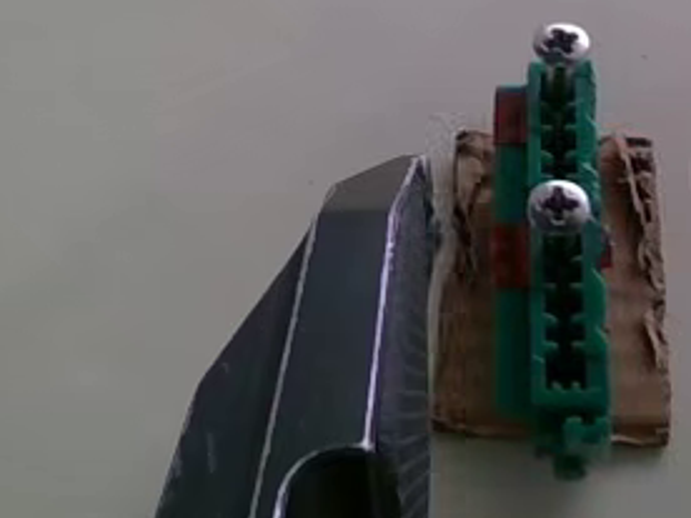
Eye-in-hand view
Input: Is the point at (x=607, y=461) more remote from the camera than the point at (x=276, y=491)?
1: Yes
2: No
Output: 1
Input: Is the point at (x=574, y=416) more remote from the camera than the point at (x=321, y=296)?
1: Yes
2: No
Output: 1
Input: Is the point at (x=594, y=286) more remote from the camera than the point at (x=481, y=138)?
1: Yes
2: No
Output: 2
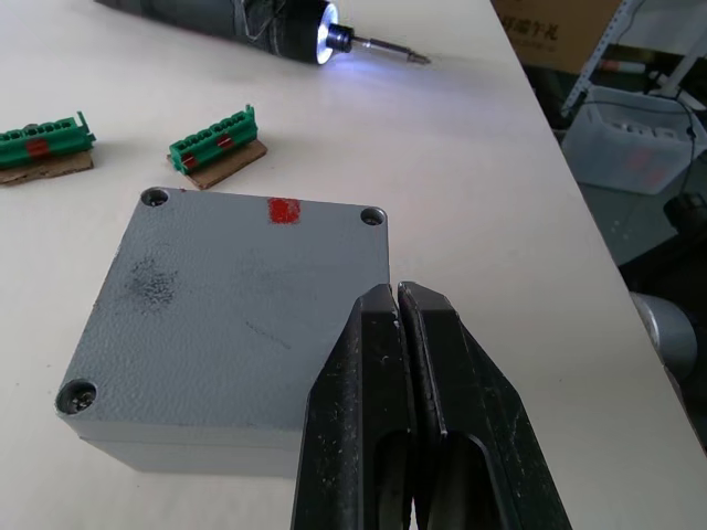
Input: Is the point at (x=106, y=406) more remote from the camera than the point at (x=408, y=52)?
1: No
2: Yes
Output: 1
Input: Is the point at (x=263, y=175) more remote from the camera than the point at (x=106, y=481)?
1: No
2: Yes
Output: 2
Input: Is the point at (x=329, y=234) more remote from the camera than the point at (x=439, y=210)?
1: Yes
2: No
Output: 2
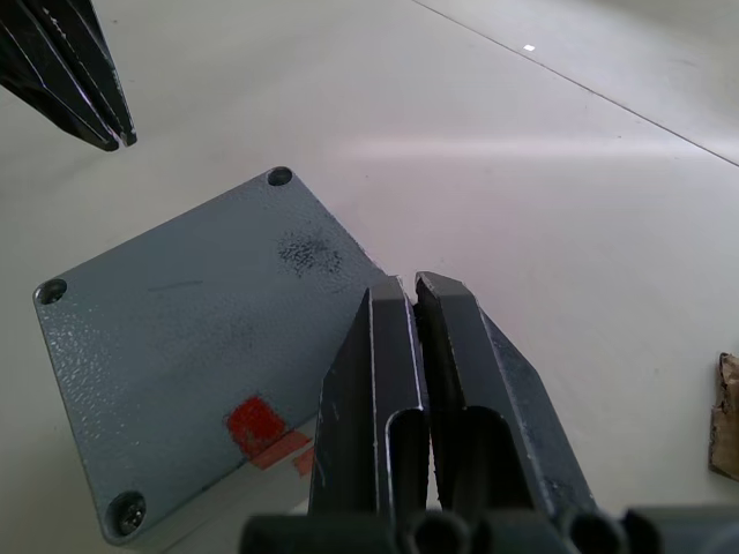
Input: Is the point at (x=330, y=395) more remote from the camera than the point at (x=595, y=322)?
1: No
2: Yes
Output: 1
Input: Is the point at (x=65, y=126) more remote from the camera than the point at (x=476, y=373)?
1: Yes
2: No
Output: 1
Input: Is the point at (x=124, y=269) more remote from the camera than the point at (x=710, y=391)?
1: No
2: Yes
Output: 1
